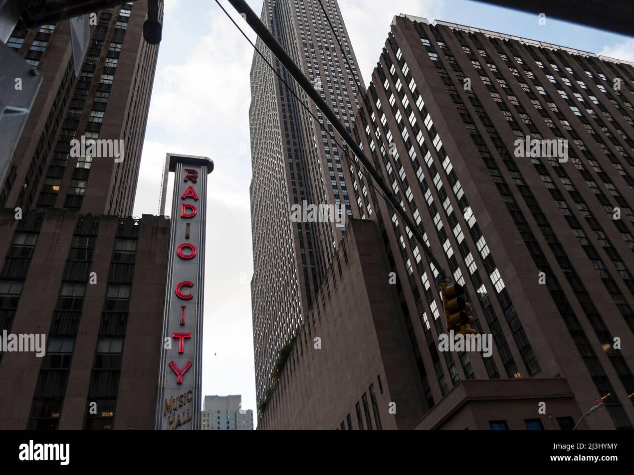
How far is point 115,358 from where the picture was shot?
4637 cm

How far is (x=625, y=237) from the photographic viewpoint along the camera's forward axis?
52184mm

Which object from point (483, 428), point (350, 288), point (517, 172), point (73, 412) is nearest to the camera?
point (483, 428)

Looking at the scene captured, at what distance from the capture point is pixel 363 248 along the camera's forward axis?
65.9m

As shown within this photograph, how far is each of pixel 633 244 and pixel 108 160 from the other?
69.3m

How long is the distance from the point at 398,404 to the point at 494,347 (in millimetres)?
12787

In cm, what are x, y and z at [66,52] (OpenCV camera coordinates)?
(-3994, -2947, 7524)

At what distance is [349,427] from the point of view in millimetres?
59894

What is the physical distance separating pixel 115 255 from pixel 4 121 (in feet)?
184

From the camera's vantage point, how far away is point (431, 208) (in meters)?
57.4

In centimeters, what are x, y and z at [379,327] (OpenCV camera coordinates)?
(760, 1092, 5735)

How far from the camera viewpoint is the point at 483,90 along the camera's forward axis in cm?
6350

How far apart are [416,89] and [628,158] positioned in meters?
29.4

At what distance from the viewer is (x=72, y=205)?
64.8 meters

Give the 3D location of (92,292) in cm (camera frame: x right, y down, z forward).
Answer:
(-2363, 583, 4976)

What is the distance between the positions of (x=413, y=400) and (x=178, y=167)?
34.6 metres

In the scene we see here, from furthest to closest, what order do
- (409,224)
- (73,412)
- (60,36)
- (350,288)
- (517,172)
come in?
(60,36)
(350,288)
(517,172)
(73,412)
(409,224)

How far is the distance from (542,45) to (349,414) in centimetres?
6778

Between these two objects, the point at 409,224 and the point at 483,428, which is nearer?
the point at 409,224

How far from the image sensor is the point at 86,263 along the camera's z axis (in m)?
52.2

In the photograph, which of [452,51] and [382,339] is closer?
[382,339]

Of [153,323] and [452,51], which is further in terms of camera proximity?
[452,51]

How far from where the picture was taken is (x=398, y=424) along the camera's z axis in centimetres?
4941
